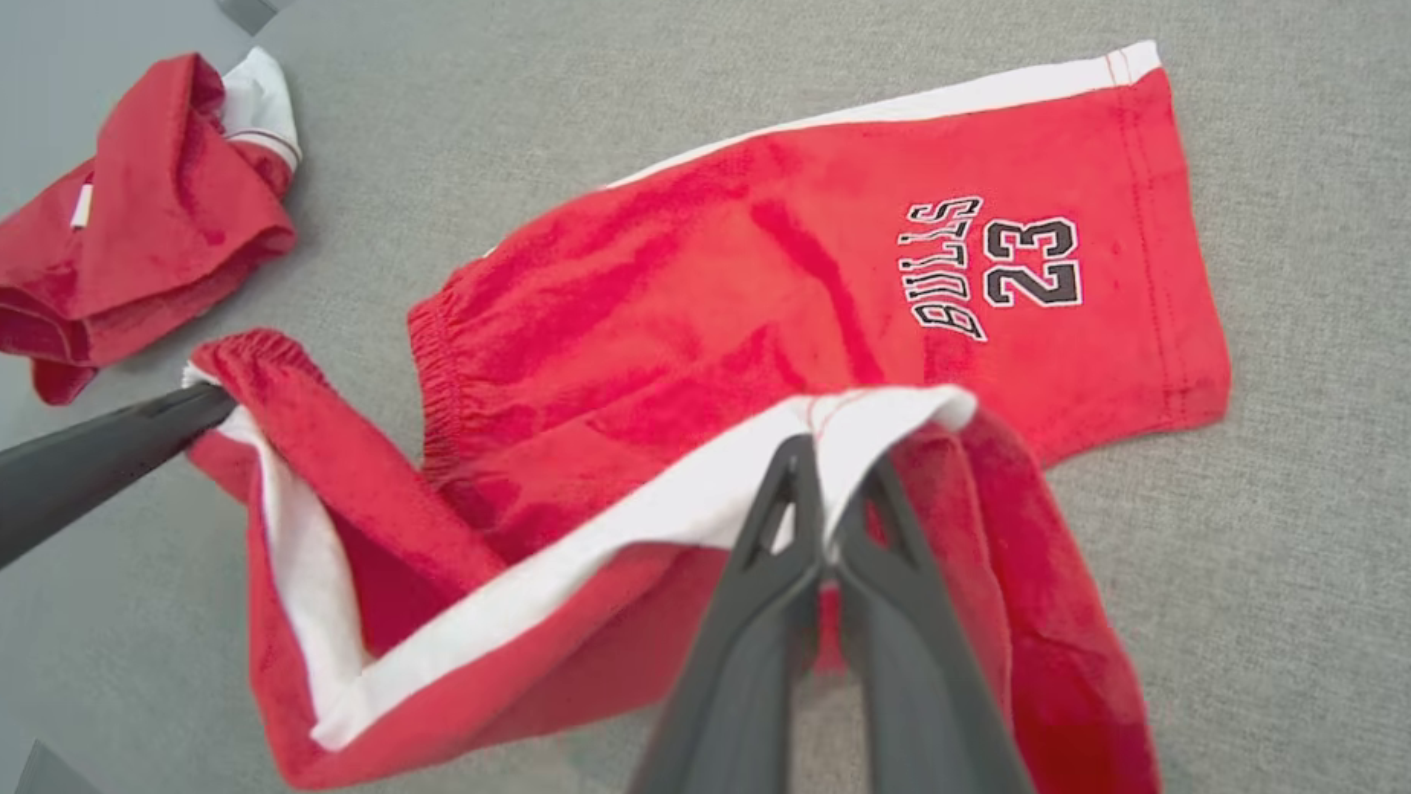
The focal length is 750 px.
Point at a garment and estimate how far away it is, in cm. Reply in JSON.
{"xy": [133, 245], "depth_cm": 35.9}
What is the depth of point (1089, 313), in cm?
24.9
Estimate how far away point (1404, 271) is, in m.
0.235
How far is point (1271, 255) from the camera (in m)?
0.247
